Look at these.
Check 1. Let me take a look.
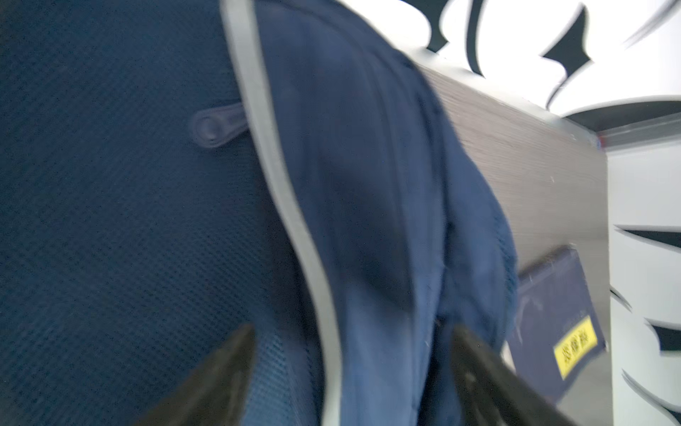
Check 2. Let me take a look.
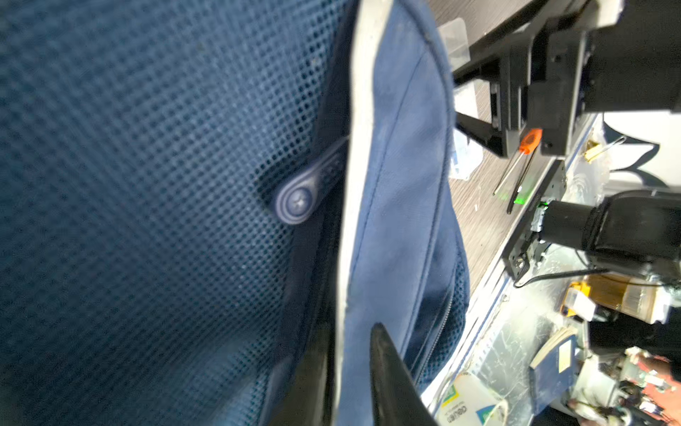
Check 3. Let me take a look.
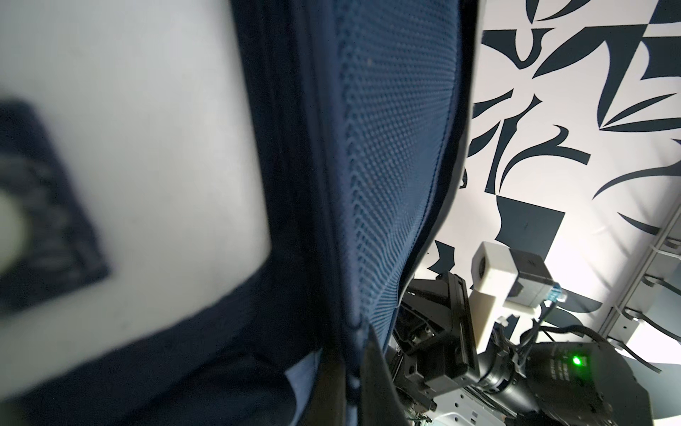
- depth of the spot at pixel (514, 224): 57 cm.
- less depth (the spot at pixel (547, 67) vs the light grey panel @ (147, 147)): The light grey panel @ (147, 147).
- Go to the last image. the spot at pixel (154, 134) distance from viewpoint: 4 cm.
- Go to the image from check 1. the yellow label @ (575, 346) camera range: 30 cm.
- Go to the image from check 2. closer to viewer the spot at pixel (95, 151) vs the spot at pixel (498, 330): The spot at pixel (95, 151).
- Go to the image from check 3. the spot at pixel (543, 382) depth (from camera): 20 cm.
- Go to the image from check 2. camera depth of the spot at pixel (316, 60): 6 cm.
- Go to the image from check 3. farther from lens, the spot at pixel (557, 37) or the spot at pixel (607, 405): The spot at pixel (557, 37).
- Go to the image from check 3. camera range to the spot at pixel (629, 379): 16 cm.
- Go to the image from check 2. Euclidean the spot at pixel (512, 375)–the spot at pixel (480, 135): 52 cm.
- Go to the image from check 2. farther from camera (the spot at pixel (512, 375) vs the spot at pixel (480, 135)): The spot at pixel (512, 375).
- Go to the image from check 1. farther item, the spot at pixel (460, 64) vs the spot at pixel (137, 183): The spot at pixel (460, 64).
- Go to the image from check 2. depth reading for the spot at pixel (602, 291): 59 cm.
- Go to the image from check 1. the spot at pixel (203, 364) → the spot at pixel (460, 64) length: 35 cm.
